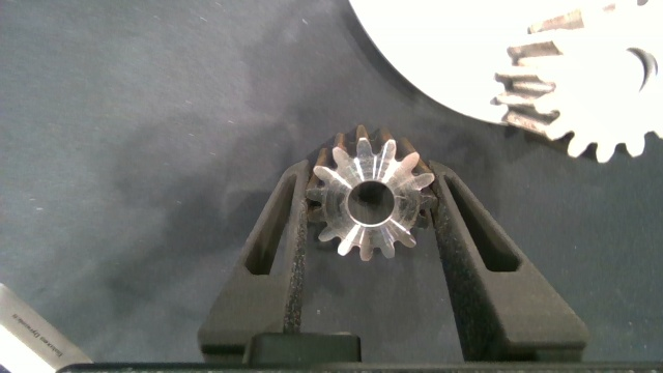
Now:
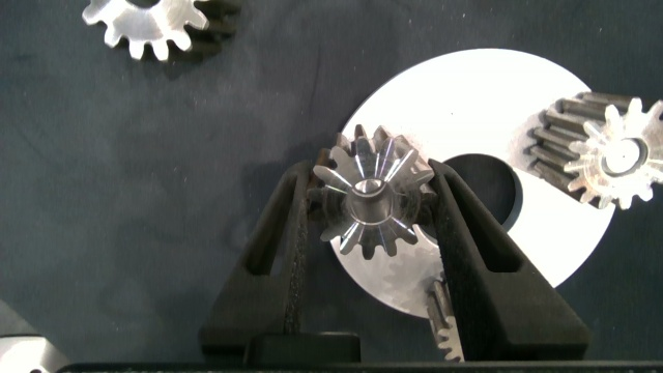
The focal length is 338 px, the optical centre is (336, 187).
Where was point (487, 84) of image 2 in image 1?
out of view
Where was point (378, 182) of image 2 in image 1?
moved
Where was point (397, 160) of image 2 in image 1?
moved
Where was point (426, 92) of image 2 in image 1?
out of view
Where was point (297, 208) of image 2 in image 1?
on the gripper
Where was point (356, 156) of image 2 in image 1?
moved
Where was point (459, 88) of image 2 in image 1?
out of view
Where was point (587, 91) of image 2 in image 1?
out of view
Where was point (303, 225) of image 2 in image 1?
on the gripper
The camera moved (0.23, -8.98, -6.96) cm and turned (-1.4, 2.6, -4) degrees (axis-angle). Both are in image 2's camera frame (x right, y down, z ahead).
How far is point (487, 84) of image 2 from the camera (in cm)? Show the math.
Match in image 1: out of view, so can't triangulate
Depth by eye ≈ 13.9 cm
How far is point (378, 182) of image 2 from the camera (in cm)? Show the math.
Match in image 1: it moved, so can't triangulate
Depth by eye ≈ 10.5 cm
